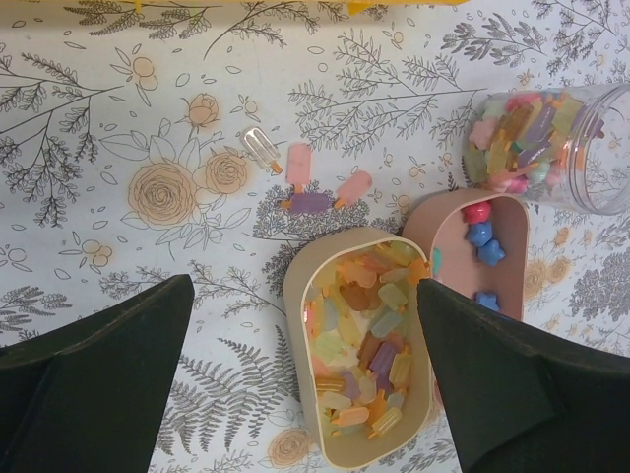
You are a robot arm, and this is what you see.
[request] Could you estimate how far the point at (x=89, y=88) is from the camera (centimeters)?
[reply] 20.5 centimeters
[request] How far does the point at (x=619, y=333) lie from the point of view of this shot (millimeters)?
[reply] 502 millimeters
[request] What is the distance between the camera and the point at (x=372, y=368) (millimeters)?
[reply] 323 millimeters
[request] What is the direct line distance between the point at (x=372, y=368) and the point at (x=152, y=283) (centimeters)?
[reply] 19.0 centimeters
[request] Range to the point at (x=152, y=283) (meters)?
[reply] 0.246 meters
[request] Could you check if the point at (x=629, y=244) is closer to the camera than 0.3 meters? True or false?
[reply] false
